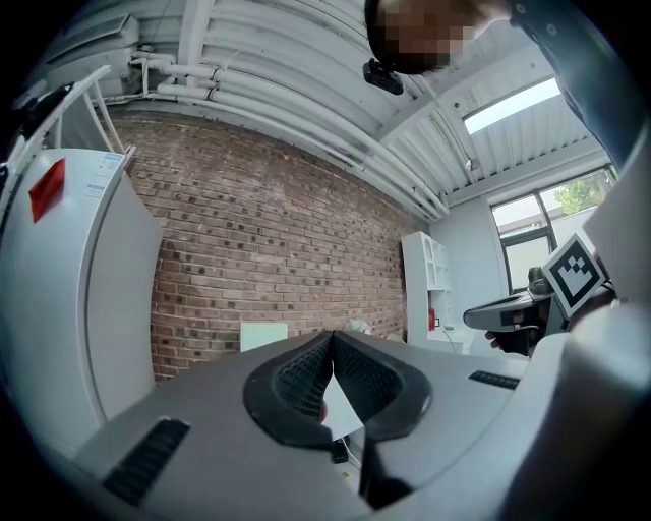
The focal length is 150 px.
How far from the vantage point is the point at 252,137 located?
38.22 inches

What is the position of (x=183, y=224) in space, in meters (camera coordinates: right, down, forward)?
(-0.801, -0.196, 0.676)

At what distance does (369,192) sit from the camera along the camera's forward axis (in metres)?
1.634

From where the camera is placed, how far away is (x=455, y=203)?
81.26 inches

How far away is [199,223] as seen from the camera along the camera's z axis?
2.393ft

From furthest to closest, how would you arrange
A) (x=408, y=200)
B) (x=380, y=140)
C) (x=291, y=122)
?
(x=408, y=200) > (x=380, y=140) > (x=291, y=122)

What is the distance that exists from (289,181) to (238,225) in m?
0.524

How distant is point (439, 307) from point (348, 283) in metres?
1.537

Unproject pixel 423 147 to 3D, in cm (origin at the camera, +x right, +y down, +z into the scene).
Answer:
(116.8, -133.5, 140.7)

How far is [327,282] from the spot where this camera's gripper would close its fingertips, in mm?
1029

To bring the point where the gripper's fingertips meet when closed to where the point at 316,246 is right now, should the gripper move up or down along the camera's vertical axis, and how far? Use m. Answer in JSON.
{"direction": "up", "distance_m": 0.144}

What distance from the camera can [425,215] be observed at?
7.409 ft

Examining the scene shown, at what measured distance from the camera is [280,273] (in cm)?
95.5

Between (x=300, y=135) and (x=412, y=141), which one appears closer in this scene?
(x=300, y=135)

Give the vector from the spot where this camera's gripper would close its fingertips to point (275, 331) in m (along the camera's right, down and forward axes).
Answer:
(-0.275, 0.331, 0.642)

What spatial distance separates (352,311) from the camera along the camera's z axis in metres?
1.213

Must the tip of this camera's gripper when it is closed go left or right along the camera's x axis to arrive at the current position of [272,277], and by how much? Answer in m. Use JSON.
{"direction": "left", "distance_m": 0.339}

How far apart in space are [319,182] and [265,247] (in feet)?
2.468

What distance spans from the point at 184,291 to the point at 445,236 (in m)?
3.289

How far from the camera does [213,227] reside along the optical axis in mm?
770

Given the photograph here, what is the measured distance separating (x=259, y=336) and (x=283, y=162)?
48.61 inches

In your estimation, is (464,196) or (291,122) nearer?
(291,122)

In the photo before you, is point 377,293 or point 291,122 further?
point 377,293

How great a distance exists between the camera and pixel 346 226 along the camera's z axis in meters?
1.335

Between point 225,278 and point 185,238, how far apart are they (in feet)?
1.057

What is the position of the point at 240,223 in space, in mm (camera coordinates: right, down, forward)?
(-522, -219, 863)

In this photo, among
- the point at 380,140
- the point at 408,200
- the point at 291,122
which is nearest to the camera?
the point at 291,122
